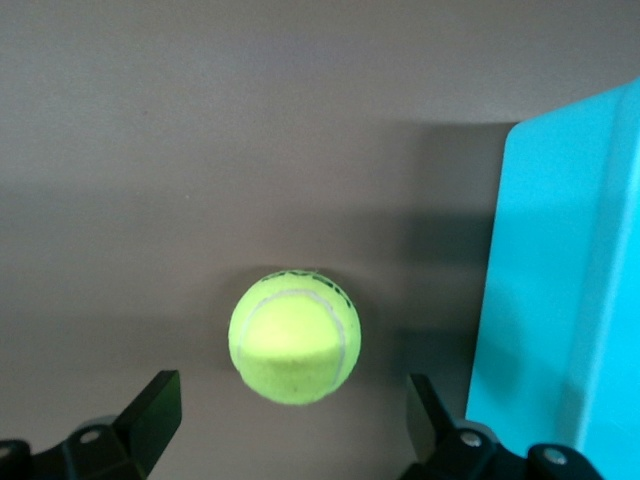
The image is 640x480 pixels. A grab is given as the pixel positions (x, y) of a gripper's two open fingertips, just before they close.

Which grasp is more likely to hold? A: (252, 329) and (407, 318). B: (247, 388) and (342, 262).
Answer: B

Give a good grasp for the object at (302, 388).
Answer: [[209, 324], [379, 327]]

